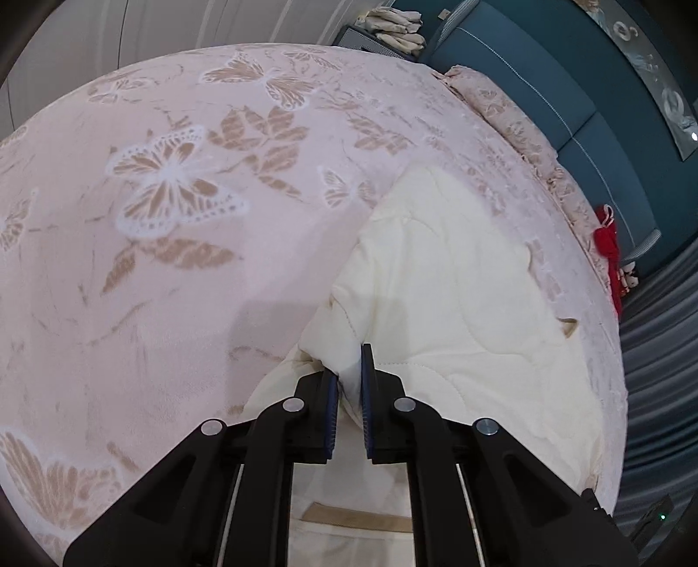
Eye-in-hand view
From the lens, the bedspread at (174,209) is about 14.2 centimeters away.
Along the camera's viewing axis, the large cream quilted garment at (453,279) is 16.8 centimeters out.
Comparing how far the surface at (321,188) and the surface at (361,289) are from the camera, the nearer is the surface at (361,289).
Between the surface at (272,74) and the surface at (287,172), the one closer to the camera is the surface at (287,172).
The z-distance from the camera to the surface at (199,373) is 11.5 centimeters.
